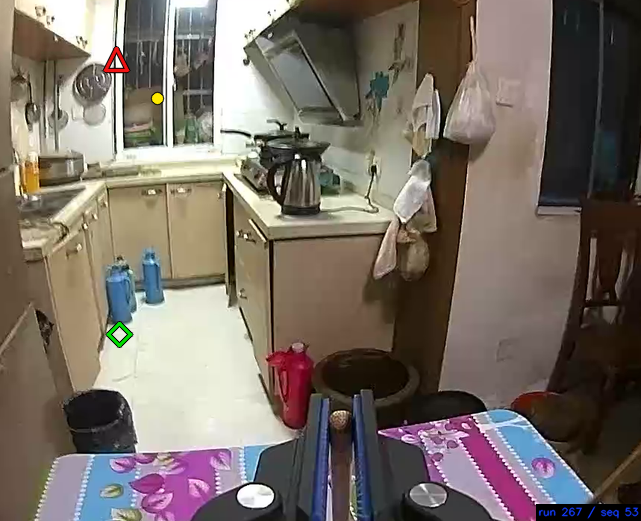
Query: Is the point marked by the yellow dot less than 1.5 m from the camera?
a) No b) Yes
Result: a
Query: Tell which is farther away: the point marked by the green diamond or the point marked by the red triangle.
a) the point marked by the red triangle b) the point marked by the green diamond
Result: a
